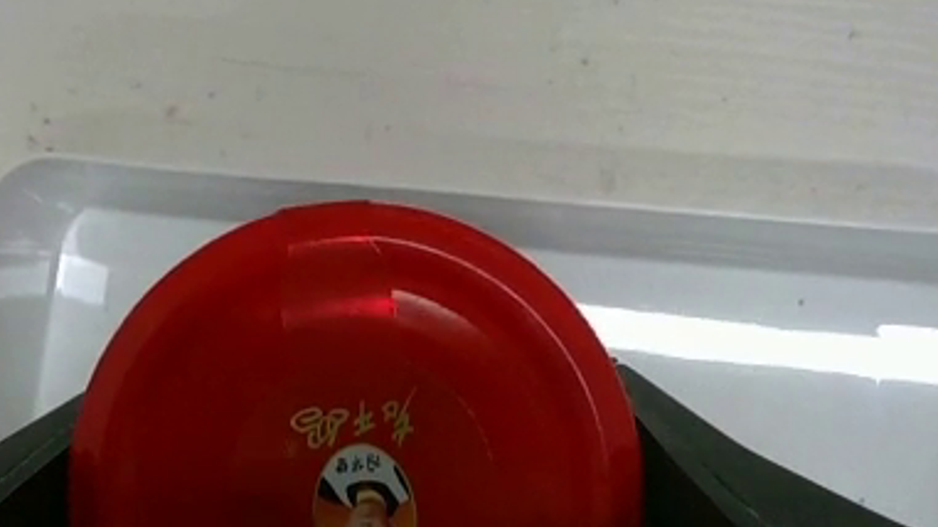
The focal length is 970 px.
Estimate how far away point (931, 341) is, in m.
0.244
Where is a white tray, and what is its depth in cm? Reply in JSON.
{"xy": [936, 375], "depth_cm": 24.2}
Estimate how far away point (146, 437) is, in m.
0.108
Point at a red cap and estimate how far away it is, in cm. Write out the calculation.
Pixel: (358, 449)
Edge pixels: (72, 494), (641, 494)
Span in the image = 641 - 72 = 569 px
Actual span ≈ 6.4 cm
Distance from the camera = focal length * actual span / span in the image = 970 * 6.4 / 569 = 10.9 cm
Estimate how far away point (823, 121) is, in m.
0.260
